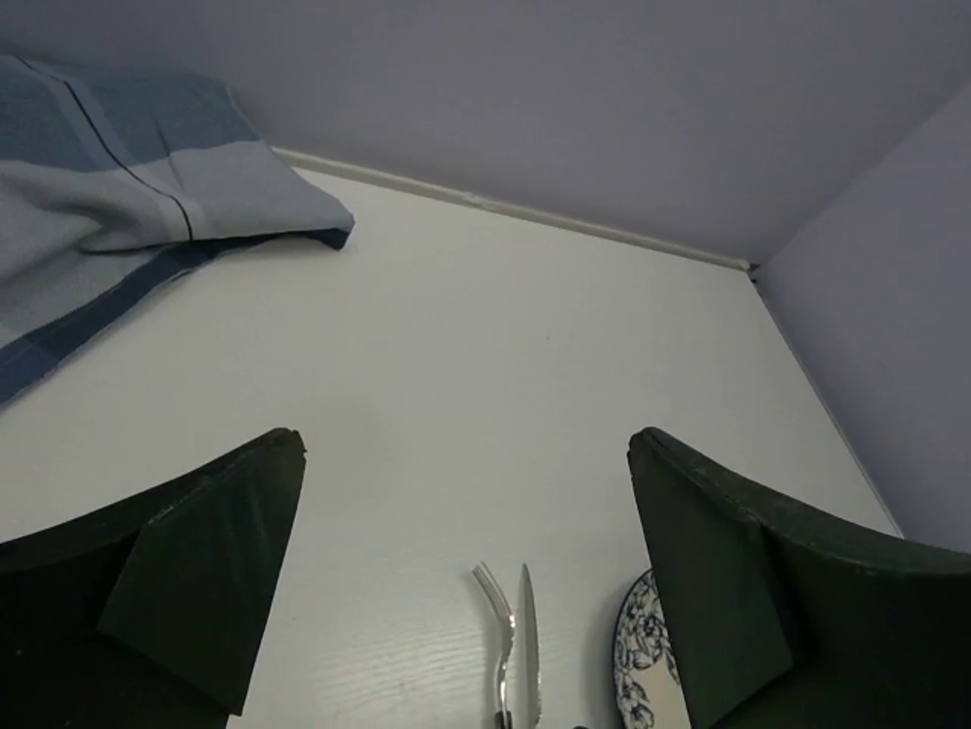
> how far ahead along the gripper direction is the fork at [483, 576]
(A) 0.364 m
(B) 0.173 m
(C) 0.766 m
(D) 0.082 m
D
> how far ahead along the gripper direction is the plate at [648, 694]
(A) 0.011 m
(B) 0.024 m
A
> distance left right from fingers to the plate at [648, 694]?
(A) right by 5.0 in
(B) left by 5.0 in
A
